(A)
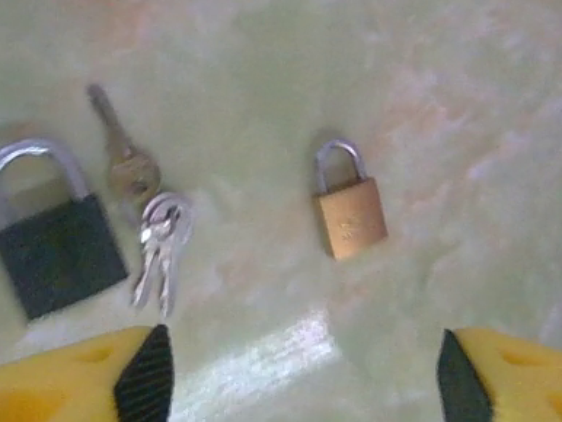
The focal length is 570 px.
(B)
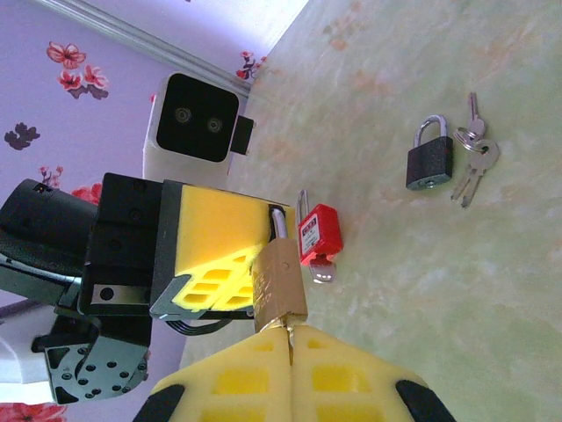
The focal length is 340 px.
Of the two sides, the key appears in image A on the left.
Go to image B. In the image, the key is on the right.
